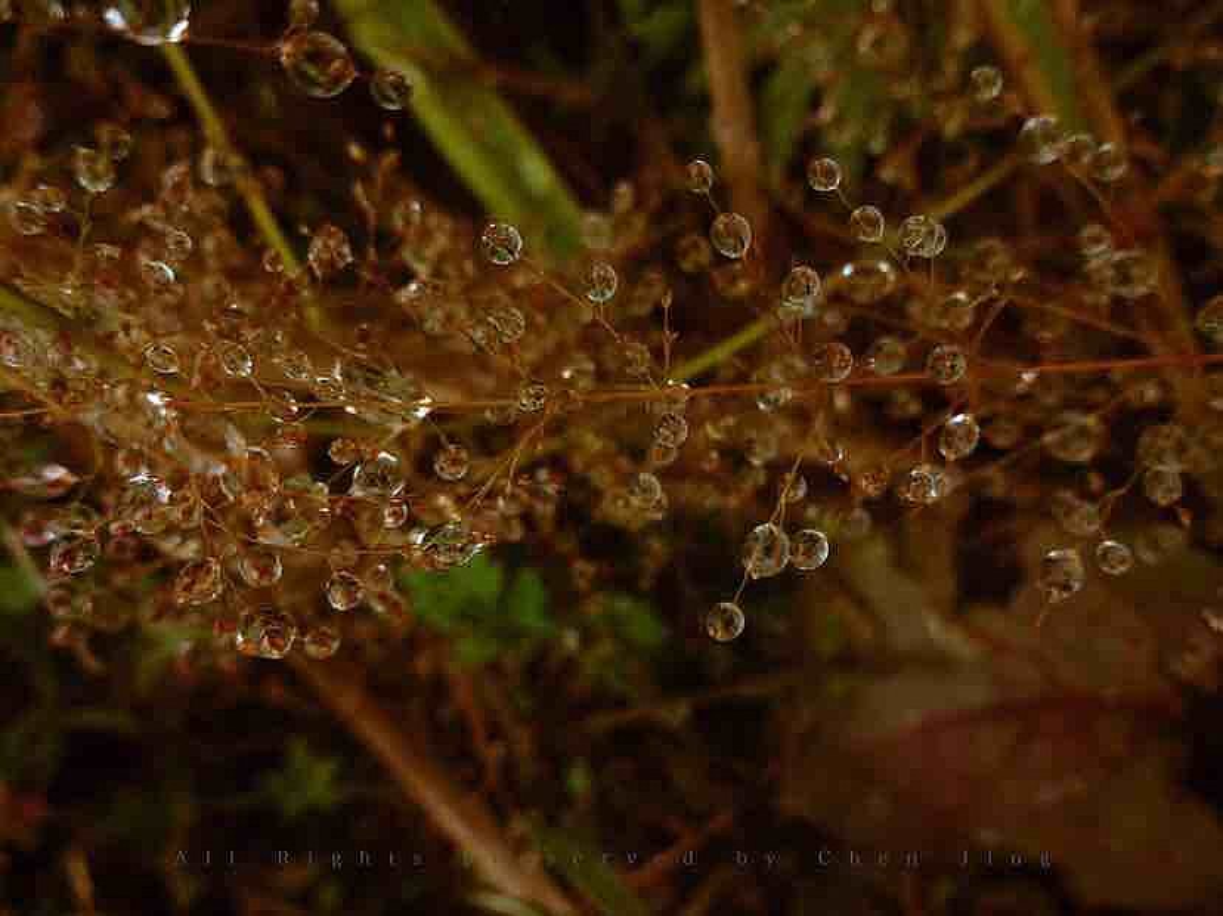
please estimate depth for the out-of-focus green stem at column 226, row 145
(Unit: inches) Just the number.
4.0

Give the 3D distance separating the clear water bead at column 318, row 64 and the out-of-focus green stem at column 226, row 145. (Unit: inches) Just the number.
0.9

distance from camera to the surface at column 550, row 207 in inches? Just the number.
4.5

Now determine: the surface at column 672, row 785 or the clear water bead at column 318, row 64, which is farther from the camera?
surface at column 672, row 785

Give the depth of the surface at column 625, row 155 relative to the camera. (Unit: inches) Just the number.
4.9

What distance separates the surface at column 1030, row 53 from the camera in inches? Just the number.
4.1

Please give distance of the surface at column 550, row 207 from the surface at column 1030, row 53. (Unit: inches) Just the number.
1.3

